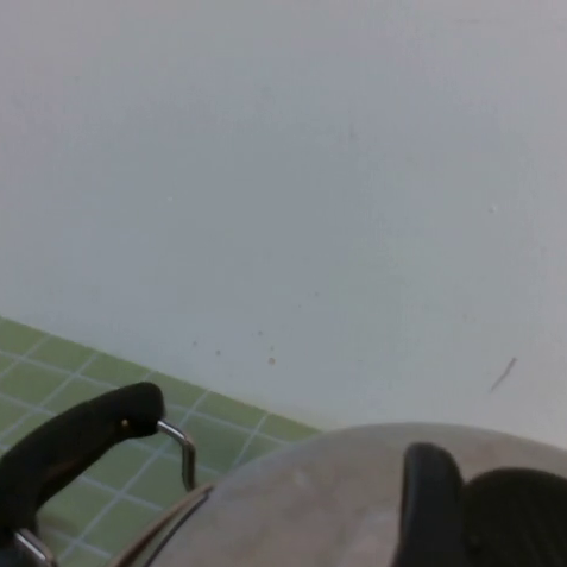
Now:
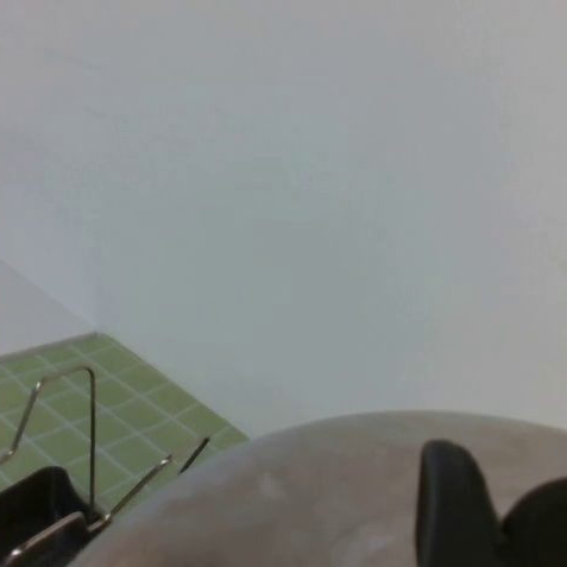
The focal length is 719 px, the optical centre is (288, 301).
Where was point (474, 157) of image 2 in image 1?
out of view
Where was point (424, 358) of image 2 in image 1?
[196, 148]
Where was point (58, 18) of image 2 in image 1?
out of view
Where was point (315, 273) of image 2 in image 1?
[43, 75]
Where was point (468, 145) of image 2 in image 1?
out of view
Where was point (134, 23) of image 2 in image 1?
out of view
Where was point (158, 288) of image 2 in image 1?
out of view
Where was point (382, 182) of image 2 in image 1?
out of view
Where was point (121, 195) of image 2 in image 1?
out of view
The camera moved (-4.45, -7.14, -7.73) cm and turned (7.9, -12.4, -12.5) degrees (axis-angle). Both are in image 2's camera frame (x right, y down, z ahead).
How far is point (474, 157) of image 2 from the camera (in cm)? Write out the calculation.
Same point in image 1: out of view, so can't triangulate
Depth ≈ 43.6 cm
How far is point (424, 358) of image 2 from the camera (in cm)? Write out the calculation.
Same point in image 1: (196, 148)
Lens distortion: small
Without the rotation = (196, 148) rotated by (-7.9, 12.4, 12.5) degrees = (376, 250)
Shift in y = 250 - 358 = -108 px
Pixels from centre = 250 - 301 = -51 px
Depth = (focal length × move down - pixels from centre × move ahead) / shift = (719 × (-7.14) - (-51) × (-7.73)) / (-108) = (-5133.66 - 394.23) / (-108) = -5527.89 / (-108) = 51.2 cm
